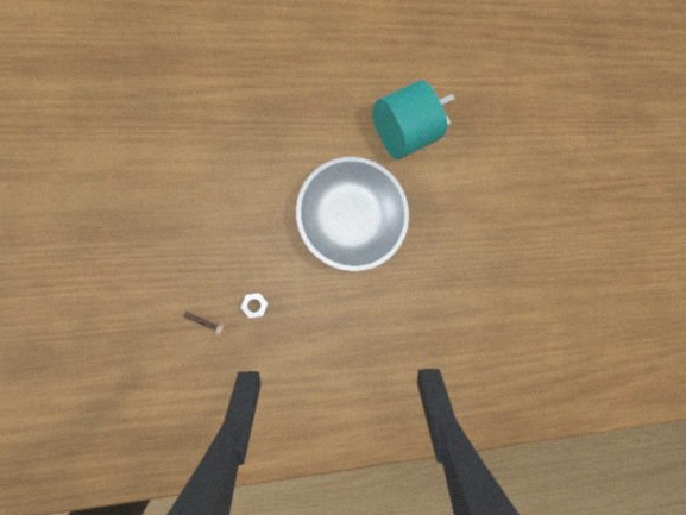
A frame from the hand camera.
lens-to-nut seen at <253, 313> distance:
30.4cm
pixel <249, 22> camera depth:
32.7cm
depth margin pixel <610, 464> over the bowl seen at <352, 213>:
89.2cm
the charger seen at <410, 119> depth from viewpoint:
30.1cm
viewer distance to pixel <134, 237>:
30.0cm
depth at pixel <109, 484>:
28.6cm
